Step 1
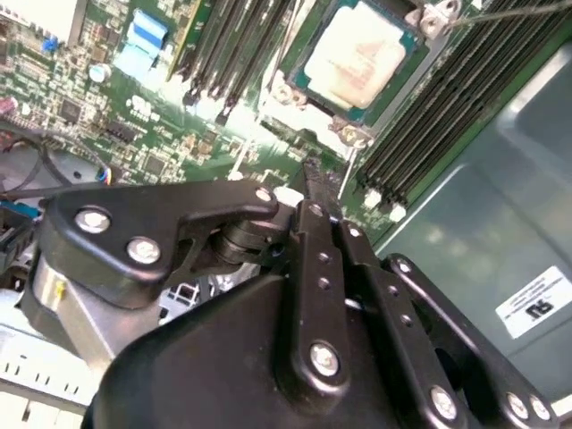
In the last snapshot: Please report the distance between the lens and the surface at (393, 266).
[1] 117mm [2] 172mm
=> 1
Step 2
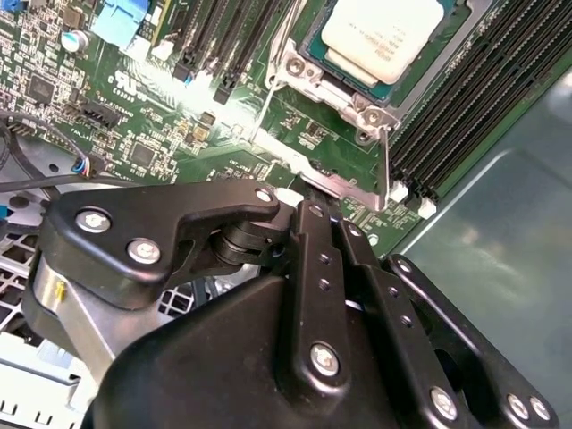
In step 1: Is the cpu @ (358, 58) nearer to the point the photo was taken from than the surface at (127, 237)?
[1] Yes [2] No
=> 2
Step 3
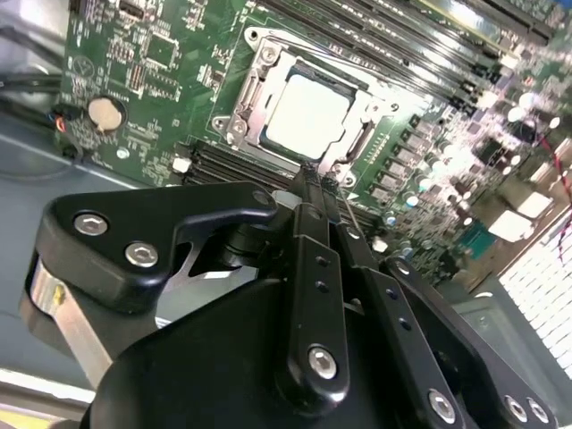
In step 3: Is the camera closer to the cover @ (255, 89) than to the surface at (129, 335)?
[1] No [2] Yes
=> 1
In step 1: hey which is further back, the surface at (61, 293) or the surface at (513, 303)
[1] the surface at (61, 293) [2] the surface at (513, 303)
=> 2
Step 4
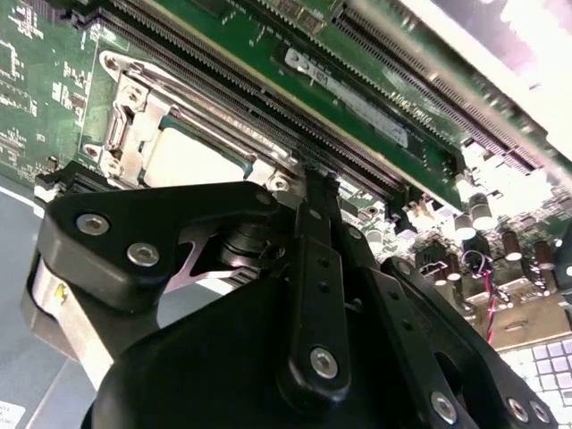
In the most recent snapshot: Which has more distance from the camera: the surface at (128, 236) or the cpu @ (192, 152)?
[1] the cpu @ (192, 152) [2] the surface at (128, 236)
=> 1
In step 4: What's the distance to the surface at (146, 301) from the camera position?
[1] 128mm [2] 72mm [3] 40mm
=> 2
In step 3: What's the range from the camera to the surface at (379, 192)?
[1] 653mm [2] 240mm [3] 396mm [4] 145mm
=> 2
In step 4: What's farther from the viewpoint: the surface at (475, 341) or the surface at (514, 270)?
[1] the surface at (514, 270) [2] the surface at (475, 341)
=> 1
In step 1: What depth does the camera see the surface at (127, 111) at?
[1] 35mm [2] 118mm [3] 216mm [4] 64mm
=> 3
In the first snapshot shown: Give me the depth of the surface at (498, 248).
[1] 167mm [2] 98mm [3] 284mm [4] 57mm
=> 1
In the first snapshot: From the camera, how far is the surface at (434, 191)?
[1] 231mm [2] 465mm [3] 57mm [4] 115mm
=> 1
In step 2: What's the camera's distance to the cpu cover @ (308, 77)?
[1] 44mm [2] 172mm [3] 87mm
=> 2
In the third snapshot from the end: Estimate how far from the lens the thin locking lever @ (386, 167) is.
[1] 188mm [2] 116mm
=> 1
